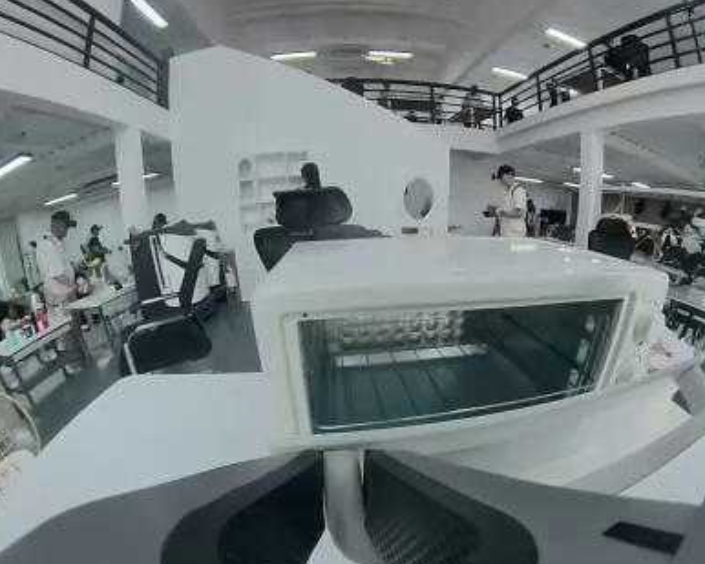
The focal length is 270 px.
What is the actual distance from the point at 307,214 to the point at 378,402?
0.92 metres

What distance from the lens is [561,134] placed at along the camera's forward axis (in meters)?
3.57

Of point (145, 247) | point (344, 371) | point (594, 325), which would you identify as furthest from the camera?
point (145, 247)

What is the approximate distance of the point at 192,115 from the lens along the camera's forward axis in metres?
3.48

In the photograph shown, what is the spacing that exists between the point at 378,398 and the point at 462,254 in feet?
0.74

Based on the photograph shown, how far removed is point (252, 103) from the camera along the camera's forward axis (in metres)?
3.49

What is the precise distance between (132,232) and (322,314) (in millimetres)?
3547

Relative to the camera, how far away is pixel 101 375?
6.774ft

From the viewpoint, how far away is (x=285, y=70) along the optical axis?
11.254 ft

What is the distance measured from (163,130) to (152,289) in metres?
2.53

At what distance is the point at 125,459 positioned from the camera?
0.32 metres

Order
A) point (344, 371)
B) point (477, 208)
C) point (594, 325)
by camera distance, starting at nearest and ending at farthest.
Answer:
point (594, 325) → point (344, 371) → point (477, 208)

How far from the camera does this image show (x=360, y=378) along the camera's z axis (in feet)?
1.36

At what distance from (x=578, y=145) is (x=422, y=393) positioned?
19.670 feet

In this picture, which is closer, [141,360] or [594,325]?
[594,325]

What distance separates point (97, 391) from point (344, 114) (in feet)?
14.59

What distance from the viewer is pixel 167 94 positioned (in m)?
3.39

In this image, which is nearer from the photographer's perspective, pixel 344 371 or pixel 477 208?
pixel 344 371

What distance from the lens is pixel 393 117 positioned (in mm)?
3784

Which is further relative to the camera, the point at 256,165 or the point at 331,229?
the point at 256,165

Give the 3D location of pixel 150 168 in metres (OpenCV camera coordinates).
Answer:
(-4.687, -2.783, 5.415)

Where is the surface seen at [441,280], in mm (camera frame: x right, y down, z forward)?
(64, -2, 194)

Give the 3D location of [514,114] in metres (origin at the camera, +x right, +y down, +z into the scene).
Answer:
(3.448, -3.667, 5.055)
